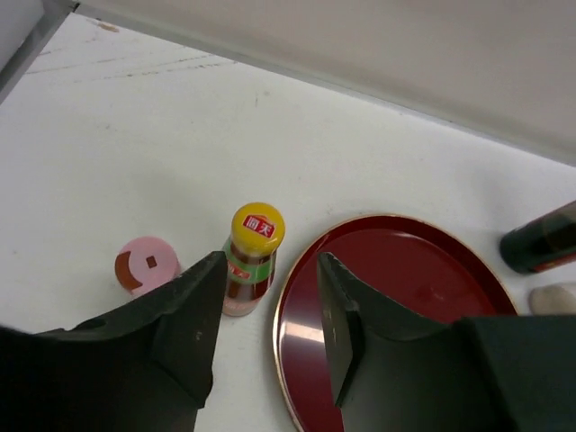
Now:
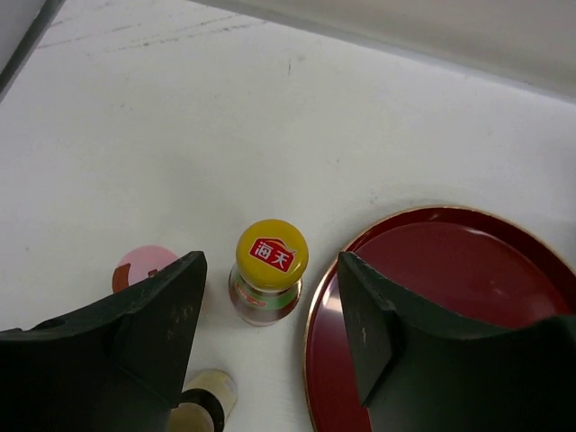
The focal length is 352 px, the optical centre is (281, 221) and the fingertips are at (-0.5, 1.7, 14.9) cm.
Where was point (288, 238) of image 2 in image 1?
[270, 214]
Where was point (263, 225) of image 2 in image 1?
[251, 206]
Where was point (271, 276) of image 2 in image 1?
[258, 242]
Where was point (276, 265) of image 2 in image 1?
[262, 233]
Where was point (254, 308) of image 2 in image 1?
[238, 282]
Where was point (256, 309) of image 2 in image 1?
[240, 283]
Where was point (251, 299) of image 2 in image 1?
[238, 270]
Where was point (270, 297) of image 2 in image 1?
[254, 265]
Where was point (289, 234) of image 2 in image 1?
[270, 212]
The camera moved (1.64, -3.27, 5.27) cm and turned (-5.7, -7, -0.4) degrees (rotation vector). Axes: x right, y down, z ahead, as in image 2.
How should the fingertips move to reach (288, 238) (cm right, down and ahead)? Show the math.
Same point in image 1: (270, 214)
Lens distortion: small
Without the rotation = (270, 214) rotated by (5.7, 7, 0.4) degrees = (313, 179)
Parallax in y = 179 − 238 = -59 px
Pixels from centre = 179 − 221 = -42 px
Depth = (focal length × move down − pixels from centre × move ahead) ÷ parallax = (352 × (-3.27) − (-42) × 5.27) ÷ (-59) = (-1151.04 − (-221.34)) ÷ (-59) = -929.7 ÷ (-59) = 15.8 cm
Right of the camera = (x − centre x) × depth ÷ focal length = (288 − 281) × 15.8 ÷ 352 = 0.3 cm
Down from the camera = (y − centre y) × depth ÷ focal length = (238 − 221) × 15.8 ÷ 352 = 0.8 cm
Offset = (right, down, depth) − fingertips = (0.3, 0.8, 15.8) − (-0.5, 1.7, 14.9) = (0.8, -0.9, 0.9) cm
Between the fingers? maybe
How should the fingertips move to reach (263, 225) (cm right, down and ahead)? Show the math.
Same point in image 1: (251, 206)
Lens distortion: small
Without the rotation = (251, 206) rotated by (5.7, 7, 0.4) degrees = (294, 171)
Parallax in y = 171 − 225 = -54 px
Pixels from centre = 171 − 221 = -50 px
Depth = (focal length × move down − pixels from centre × move ahead) ÷ parallax = (352 × (-3.27) − (-50) × 5.27) ÷ (-54) = (-1151.04 − (-263.5)) ÷ (-54) = -887.54 ÷ (-54) = 16.4 cm
Right of the camera = (x − centre x) × depth ÷ focal length = (263 − 281) × 16.4 ÷ 352 = -0.8 cm
Down from the camera = (y − centre y) × depth ÷ focal length = (225 − 221) × 16.4 ÷ 352 = 0.2 cm
Offset = (right, down, depth) − fingertips = (-0.8, 0.2, 16.4) − (-0.5, 1.7, 14.9) = (-0.3, -1.5, 1.5) cm
Between the fingers? no
